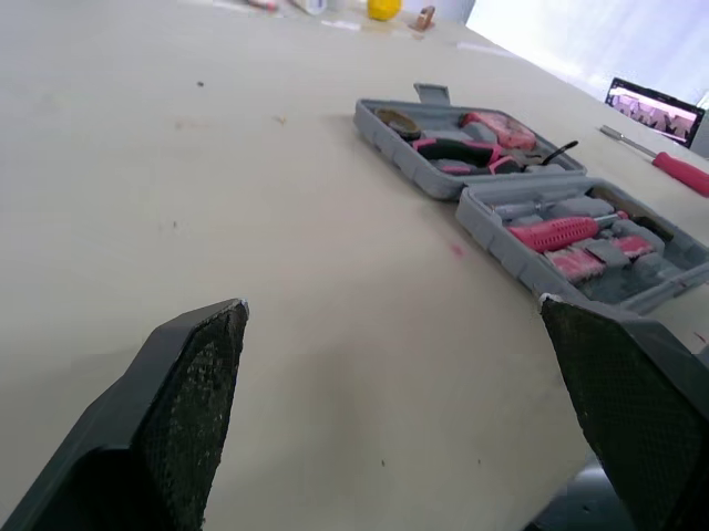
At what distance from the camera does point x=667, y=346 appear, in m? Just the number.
0.069

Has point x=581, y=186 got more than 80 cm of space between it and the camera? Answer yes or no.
No.

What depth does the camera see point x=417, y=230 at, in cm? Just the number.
25.2

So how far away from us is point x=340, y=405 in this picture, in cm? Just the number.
14.8

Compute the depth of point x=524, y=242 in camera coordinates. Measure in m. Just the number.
0.248

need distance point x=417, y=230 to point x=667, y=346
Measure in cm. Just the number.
18.7

